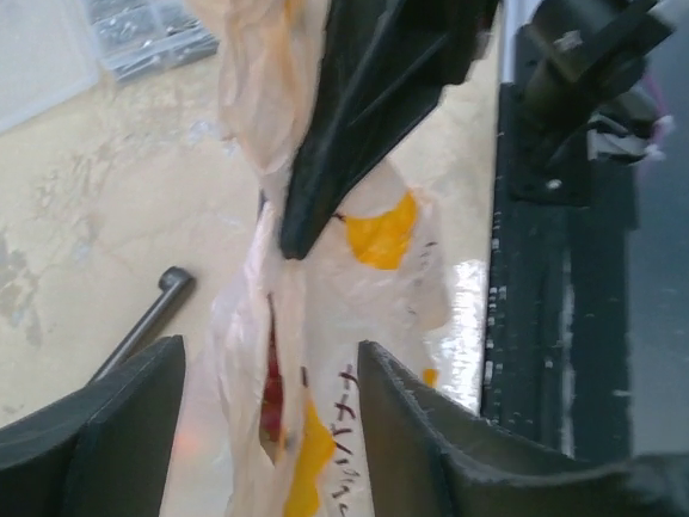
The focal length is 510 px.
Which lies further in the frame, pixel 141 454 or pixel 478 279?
pixel 478 279

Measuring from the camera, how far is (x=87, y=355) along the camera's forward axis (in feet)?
1.32

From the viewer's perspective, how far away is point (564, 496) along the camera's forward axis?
0.04 m

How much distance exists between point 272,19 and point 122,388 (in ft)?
0.29

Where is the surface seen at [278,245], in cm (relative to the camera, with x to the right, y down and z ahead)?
(-1.9, -0.4, 14.5)

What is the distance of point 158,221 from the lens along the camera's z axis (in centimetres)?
45.0

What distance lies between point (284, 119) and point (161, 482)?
3.71 inches

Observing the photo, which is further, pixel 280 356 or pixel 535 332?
pixel 535 332

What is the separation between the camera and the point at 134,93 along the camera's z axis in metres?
0.50

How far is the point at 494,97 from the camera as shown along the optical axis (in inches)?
20.67

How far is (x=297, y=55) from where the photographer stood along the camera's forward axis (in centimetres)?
12.6

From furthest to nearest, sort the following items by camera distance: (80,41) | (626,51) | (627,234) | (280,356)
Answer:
(80,41) > (627,234) > (626,51) > (280,356)

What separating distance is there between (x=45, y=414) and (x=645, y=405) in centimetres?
44.6

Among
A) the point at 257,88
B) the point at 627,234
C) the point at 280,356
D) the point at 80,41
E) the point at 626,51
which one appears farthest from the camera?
the point at 80,41

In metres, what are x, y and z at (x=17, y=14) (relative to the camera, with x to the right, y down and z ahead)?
(-0.353, -0.263, 0.523)

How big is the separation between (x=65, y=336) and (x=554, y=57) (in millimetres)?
452

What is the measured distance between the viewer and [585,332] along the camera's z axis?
1.428 feet

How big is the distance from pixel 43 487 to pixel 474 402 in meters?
0.39

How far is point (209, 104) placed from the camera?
499 millimetres

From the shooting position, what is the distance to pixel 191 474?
377mm

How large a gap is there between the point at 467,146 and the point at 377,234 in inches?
13.44

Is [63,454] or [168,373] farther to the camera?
[168,373]

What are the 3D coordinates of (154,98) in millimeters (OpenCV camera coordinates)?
(-189, -159, 497)
